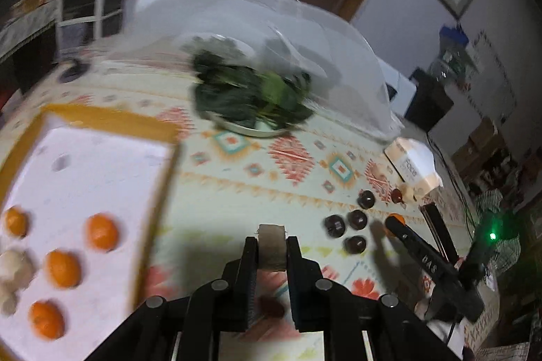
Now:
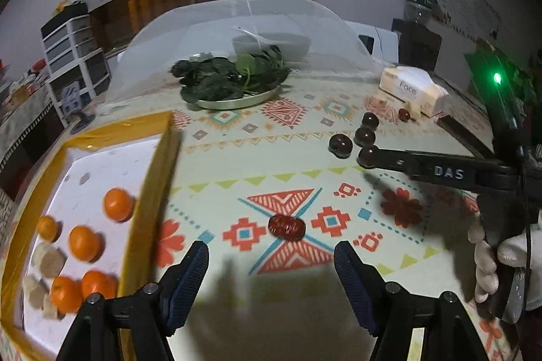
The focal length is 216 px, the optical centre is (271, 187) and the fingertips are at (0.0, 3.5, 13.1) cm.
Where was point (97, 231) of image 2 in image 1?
[76, 253]
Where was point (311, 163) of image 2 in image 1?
[302, 237]
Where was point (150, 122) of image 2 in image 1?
[150, 126]
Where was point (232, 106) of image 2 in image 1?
[242, 131]
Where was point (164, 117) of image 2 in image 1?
[167, 128]
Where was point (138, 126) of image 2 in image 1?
[137, 123]
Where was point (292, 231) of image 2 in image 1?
[272, 309]
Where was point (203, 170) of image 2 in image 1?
[197, 214]
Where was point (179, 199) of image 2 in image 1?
[169, 244]
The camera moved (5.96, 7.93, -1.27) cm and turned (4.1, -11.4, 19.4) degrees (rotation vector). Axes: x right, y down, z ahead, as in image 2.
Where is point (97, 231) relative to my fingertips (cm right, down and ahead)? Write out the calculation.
In image 1: (76, 253)
Lens distortion: too large to triangulate
Depth ~ 17.4 cm
Right of the camera ~ -18.9 cm
Down from the camera ~ 4.8 cm
Offset = (right, down, depth) - fingertips = (-18.9, 4.8, 17.4) - (0.0, 3.5, 13.1) = (-18.9, 1.3, 4.3) cm
Between the fingers? no
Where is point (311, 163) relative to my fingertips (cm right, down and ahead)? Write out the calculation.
In image 1: (302, 237)
Lens distortion: small
Corrected for the turn = (302, 237) rotated by (-4.1, 11.4, -19.4) degrees = (367, 235)
Parallax in y = 235 - 163 = 72 px
Pixels from centre = 235 - 187 = 48 px
Depth = (focal length * move down - pixels from centre * move ahead) / parallax = (216 * 7.93 - 48 * (-1.27)) / 72 = (1712.88 - (-60.96)) / 72 = 1773.84 / 72 = 24.6 cm
Right of the camera = (x - centre x) * depth / focal length = (311 - 271) * 24.6 / 216 = 4.6 cm
Down from the camera = (y - centre y) * depth / focal length = (163 - 187) * 24.6 / 216 = -2.7 cm
Offset = (right, down, depth) - fingertips = (4.6, -2.7, 24.6) - (0.0, 3.5, 13.1) = (4.6, -6.2, 11.5) cm
Between the fingers? no
